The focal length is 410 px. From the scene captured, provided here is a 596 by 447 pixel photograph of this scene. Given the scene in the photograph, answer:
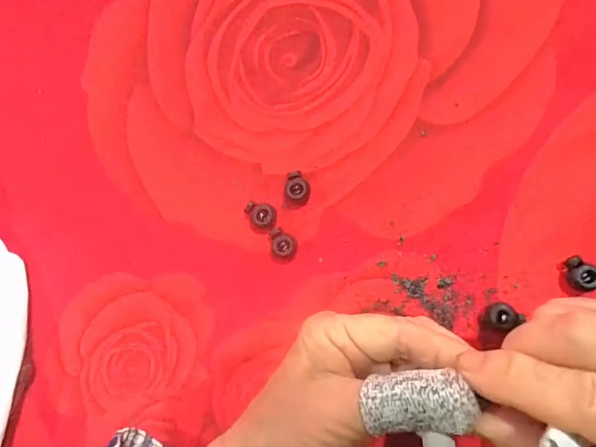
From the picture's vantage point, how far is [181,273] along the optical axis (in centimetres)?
25.8

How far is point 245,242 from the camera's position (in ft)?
0.84

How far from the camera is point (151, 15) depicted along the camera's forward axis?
267 mm

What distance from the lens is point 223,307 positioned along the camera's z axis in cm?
25.3

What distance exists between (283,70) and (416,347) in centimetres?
17.9

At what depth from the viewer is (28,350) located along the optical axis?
25.7 centimetres

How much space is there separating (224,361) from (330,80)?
183 millimetres

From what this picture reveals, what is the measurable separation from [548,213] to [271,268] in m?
0.16

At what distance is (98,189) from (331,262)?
0.506ft

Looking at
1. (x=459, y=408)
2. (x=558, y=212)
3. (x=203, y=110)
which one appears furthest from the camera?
(x=203, y=110)

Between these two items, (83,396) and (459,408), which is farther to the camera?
(83,396)

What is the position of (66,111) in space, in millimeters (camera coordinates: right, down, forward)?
(-151, -73, 270)

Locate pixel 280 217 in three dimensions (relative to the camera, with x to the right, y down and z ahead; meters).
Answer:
(-0.011, -0.004, 0.253)

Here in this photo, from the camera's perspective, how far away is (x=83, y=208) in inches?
10.25

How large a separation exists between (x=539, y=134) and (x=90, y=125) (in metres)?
0.28

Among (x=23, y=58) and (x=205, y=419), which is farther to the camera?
(x=23, y=58)

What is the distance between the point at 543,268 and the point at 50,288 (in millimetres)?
295

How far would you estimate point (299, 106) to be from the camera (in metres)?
0.26

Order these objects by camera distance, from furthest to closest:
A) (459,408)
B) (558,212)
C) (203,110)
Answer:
(203,110), (558,212), (459,408)

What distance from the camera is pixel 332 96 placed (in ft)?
0.84

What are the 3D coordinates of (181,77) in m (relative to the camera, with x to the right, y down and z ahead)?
(-0.075, -0.093, 0.265)

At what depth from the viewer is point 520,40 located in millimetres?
243

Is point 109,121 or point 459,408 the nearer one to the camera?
point 459,408
